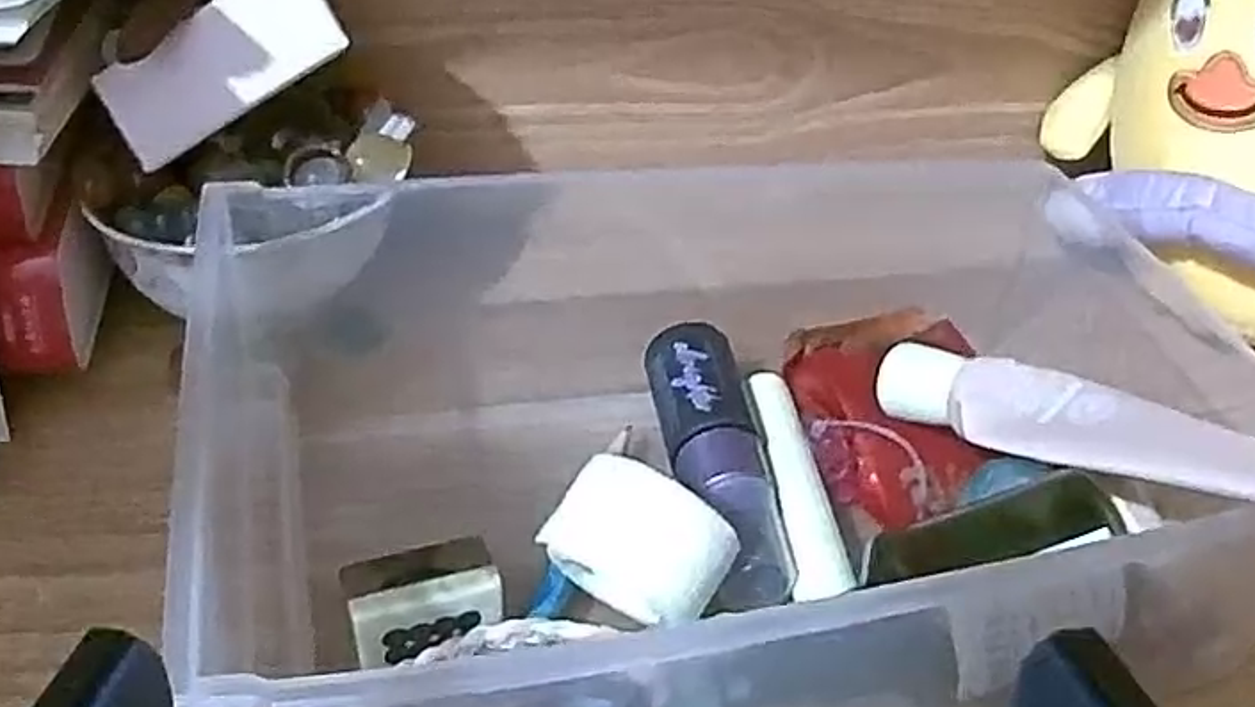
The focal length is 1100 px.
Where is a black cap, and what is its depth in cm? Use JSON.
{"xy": [707, 419], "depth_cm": 28.9}
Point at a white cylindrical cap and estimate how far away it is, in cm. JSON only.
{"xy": [641, 538], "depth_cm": 23.5}
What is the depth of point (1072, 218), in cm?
31.8
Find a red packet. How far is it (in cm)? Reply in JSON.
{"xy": [864, 419], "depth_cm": 29.7}
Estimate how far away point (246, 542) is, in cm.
22.1
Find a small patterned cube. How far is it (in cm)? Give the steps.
Position in the image: (422, 601)
Edge pixels: (345, 621), (501, 577)
Span in the image = √((501 − 345)² + (621 − 577)²) = 162 px
Real span ≈ 3.5 cm
Depth = focal length × real span / span in the image = 1100 × 3.5 / 162 = 23.8 cm
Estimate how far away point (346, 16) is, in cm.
37.3
